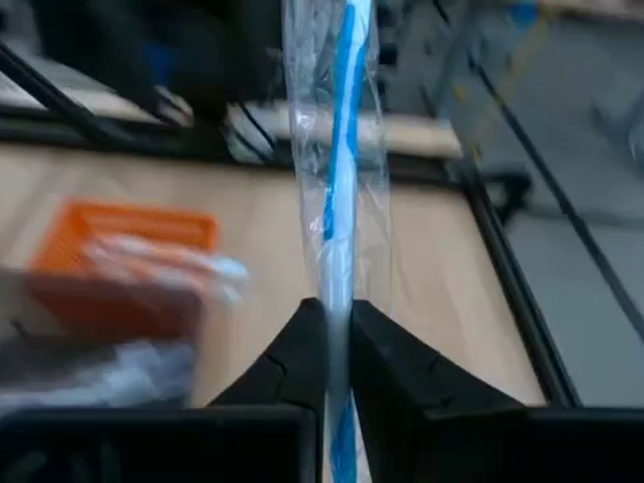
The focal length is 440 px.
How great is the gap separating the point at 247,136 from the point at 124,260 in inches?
10.16

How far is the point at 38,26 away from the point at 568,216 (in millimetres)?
2276

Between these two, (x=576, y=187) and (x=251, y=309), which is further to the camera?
(x=576, y=187)

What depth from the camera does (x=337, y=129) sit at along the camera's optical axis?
11.6cm

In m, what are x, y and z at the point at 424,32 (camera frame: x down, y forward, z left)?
(-1.619, 3.416, -0.788)

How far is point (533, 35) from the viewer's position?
3743 mm

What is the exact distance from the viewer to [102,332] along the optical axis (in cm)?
37.4

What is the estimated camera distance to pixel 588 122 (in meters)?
2.821

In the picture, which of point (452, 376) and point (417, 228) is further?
point (417, 228)

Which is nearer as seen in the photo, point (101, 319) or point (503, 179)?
point (101, 319)

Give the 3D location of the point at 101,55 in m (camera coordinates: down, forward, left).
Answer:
(-0.071, 0.158, 0.084)

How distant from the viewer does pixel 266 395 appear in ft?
0.196

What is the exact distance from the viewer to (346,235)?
4.40 inches

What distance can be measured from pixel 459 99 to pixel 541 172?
75.1 cm

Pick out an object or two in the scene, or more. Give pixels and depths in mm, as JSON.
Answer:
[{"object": "handle", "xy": [336, 315], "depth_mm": 100}, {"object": "blue toothbrush", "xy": [338, 149], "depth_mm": 115}]

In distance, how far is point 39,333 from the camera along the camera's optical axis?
366 mm

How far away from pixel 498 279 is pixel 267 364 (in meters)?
0.490

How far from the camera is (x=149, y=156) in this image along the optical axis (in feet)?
1.833
